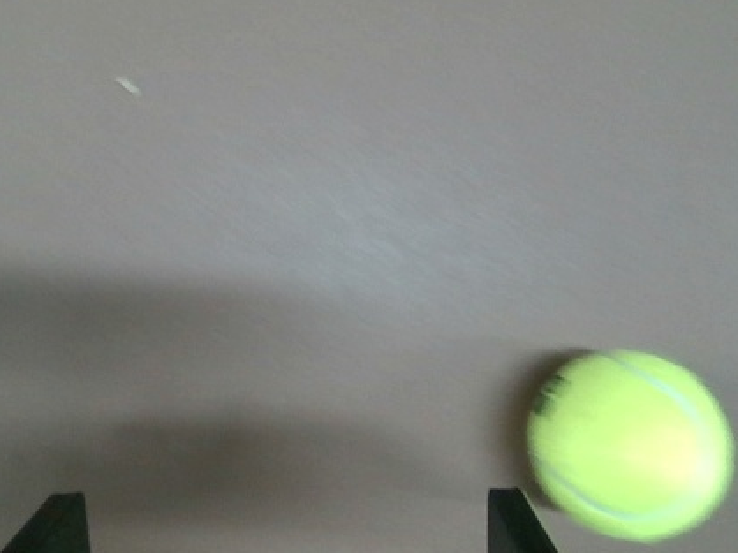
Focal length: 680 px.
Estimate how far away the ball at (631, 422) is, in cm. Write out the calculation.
Actual size ~ 6.5 cm
Endpoints: (609, 535), (645, 352)
Apparent size = sqrt((645 - 609)**2 + (535 - 352)**2) = 187 px
Distance = focal length * actual size / apparent size = 680 * 6.5 / 187 = 23.6 cm
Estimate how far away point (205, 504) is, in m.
0.261
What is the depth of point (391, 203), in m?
0.272
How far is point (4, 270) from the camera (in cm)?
25.2
